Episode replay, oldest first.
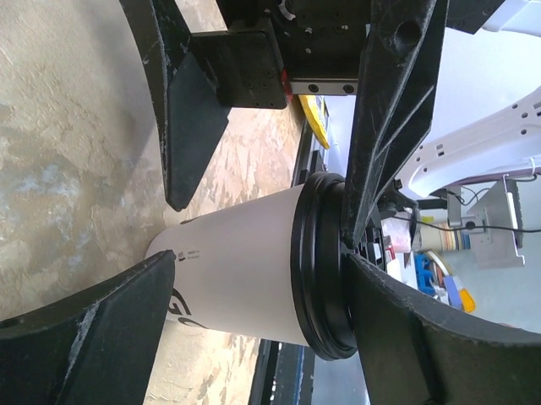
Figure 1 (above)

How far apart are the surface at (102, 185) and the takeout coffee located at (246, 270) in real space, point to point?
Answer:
0.093 metres
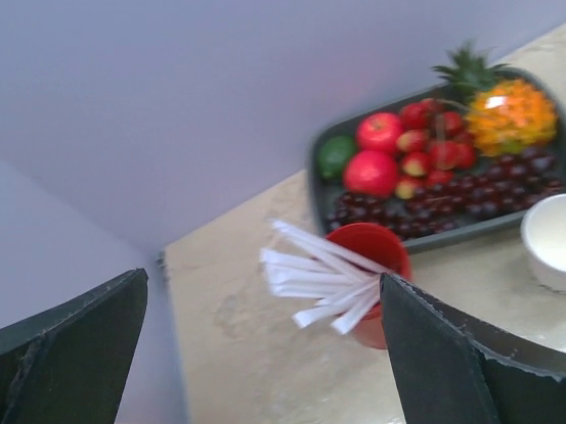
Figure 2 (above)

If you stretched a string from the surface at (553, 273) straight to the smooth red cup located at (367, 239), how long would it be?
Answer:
0.189 metres
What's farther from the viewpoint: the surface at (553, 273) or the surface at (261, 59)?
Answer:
the surface at (261, 59)
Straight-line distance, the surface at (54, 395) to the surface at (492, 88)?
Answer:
0.592 metres
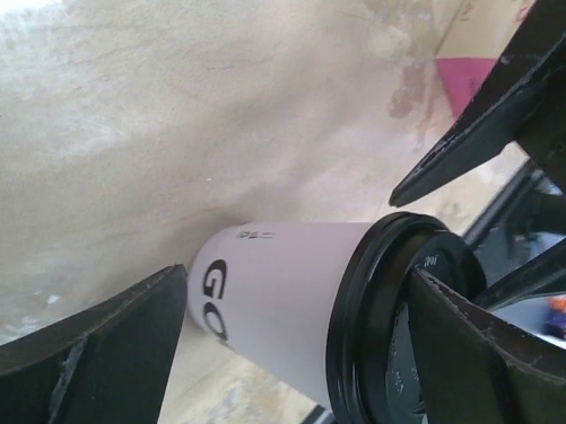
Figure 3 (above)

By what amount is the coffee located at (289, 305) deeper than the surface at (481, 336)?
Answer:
0.076 metres
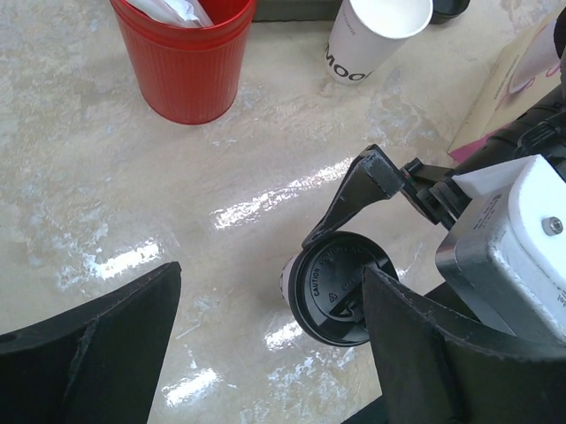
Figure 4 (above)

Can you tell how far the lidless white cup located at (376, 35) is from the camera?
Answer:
0.322 metres
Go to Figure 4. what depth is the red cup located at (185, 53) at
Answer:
0.251 metres
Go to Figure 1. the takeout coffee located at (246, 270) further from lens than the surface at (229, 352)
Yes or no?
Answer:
no
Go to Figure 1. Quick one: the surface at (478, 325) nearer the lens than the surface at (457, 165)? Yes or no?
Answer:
yes
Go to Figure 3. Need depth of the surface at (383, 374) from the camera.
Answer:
0.135 metres
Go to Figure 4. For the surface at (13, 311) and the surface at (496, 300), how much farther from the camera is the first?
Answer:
0.202 metres
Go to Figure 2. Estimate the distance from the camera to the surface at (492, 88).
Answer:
0.531 metres
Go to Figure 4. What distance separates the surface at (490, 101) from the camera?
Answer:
0.422 metres
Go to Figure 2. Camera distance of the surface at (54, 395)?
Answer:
0.086 metres
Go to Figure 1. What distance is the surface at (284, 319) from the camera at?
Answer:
0.134 metres
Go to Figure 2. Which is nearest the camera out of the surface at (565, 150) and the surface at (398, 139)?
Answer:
the surface at (565, 150)
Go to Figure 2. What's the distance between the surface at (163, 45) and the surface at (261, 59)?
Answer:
0.132 metres
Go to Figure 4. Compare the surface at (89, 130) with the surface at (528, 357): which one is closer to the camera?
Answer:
the surface at (528, 357)
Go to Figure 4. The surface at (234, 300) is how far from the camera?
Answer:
0.354 metres
